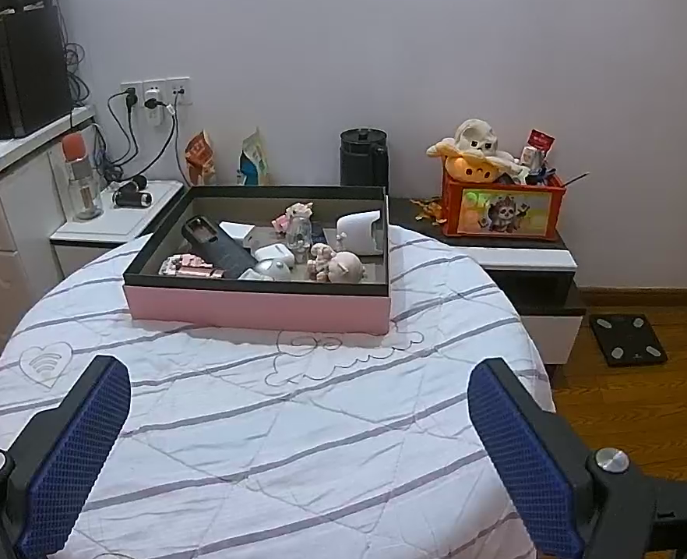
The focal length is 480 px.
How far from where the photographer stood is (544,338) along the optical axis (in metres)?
1.275

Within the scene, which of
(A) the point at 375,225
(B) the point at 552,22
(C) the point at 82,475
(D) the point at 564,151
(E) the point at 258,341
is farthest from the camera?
(D) the point at 564,151

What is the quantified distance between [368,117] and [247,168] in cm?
39.3

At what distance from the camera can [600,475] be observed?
75mm

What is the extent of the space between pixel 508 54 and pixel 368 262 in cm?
100.1

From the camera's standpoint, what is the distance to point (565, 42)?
3.914 feet

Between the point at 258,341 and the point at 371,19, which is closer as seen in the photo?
the point at 258,341

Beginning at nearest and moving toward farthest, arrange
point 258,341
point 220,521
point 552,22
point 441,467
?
point 220,521, point 441,467, point 258,341, point 552,22

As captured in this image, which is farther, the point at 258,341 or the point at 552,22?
the point at 552,22

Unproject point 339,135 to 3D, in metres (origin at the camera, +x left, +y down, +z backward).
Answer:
(0.009, -0.436, -1.415)

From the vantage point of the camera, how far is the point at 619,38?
116.0 centimetres

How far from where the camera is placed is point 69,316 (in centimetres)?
49.8

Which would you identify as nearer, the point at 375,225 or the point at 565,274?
the point at 375,225

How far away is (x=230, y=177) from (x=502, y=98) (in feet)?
2.933

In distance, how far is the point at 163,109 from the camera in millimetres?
1382

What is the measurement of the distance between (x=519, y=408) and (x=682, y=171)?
1.759 metres

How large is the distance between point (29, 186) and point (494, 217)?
1301mm

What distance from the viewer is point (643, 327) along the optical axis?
1528 mm

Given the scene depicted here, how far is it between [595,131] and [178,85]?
4.373 feet

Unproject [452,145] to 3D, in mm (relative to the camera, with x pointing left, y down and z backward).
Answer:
(-283, -337, -1177)

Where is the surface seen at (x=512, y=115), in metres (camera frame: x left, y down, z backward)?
(-0.522, -0.481, -1.332)

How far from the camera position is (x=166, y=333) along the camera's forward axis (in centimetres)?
48.8

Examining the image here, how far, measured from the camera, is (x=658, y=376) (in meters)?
1.344
